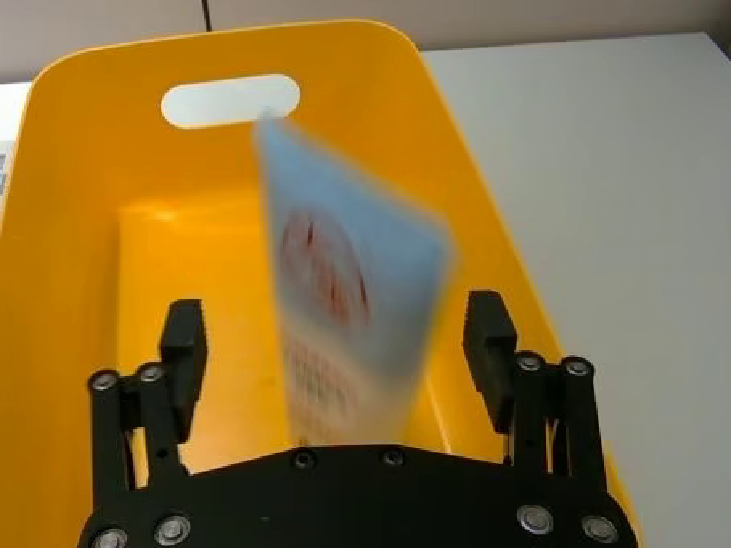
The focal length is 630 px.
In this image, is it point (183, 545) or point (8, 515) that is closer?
point (183, 545)

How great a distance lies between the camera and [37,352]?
0.797ft

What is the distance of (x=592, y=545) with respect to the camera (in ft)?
0.352

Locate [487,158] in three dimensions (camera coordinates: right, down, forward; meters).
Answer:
(0.081, -0.078, 0.429)

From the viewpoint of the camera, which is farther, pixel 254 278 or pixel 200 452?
pixel 254 278

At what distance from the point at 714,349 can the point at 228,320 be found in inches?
10.19

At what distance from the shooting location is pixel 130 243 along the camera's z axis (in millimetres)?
373

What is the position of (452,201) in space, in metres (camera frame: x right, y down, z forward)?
(0.040, -0.034, 0.295)

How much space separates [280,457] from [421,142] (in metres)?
0.228

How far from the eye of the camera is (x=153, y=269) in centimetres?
36.5

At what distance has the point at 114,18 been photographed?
0.439 metres

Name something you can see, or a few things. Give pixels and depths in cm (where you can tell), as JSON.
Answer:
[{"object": "large yellow bin", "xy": [102, 151], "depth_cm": 33.9}, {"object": "pale blue-and-white tube", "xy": [349, 286]}]

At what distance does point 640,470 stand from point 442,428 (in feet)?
0.302

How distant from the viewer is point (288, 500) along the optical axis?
0.114 m

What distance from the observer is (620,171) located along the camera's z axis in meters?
0.420

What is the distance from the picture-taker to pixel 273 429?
31.5 cm

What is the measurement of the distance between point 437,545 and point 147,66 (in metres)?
0.281

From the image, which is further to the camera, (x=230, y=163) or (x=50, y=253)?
(x=230, y=163)
